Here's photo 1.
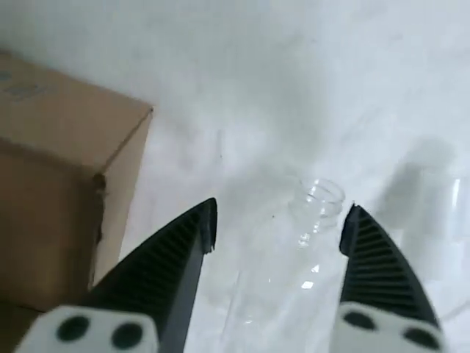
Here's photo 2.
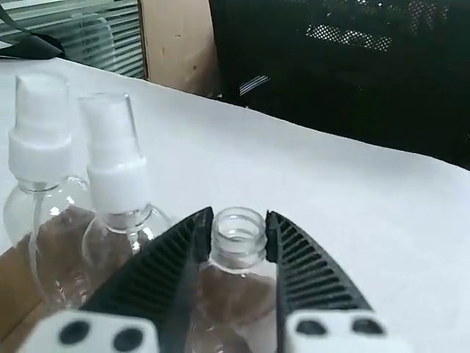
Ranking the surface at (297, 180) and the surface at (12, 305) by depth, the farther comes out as the surface at (297, 180).
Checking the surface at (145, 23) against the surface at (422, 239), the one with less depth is the surface at (422, 239).
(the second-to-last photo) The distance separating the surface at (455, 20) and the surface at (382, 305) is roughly 9 cm.
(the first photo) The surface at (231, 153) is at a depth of 13 cm.
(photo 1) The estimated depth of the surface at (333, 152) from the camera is 13 cm.
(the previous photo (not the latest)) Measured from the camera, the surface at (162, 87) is 12 cm away.
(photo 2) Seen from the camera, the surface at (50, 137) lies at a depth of 13 cm.
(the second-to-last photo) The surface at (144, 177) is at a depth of 15 cm.
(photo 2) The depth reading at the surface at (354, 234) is 30 cm.
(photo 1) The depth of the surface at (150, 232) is 16 cm.
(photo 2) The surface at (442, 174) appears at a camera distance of 40 cm.
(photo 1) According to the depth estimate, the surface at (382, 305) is 8 cm from the camera.
